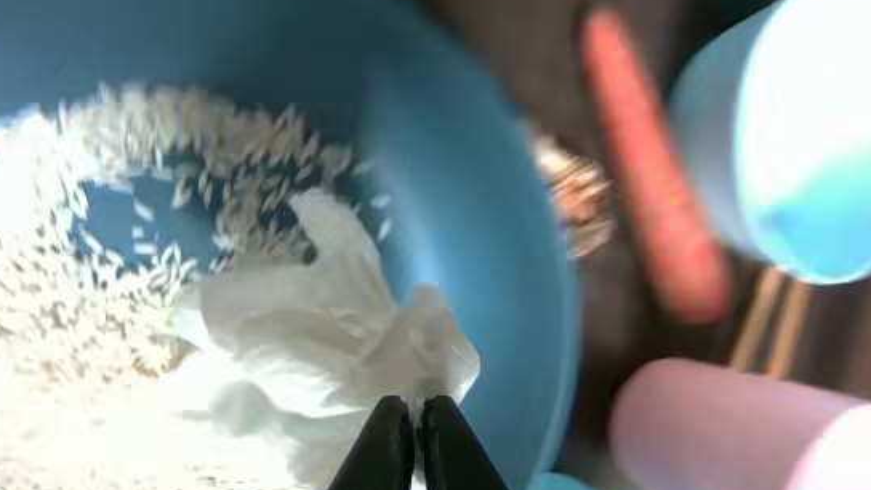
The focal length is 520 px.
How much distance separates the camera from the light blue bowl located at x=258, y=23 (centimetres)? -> 14.4 cm.
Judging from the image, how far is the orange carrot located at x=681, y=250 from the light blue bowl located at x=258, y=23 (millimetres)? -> 174 mm.
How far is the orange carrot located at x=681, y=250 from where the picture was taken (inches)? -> 8.1 in.
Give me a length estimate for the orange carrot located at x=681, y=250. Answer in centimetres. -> 13.4 cm.
